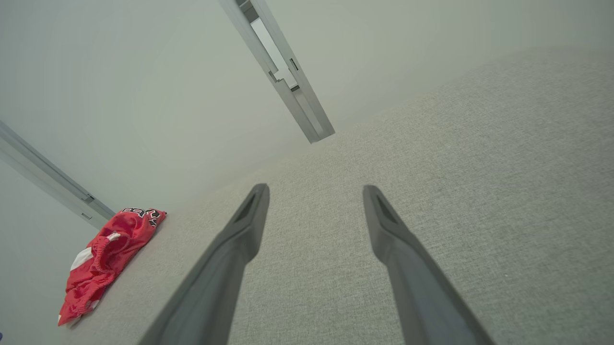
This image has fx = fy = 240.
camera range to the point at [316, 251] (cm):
25.1
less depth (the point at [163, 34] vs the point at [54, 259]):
point at [163, 34]
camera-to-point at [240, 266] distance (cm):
7.6
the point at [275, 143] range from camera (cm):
82.5
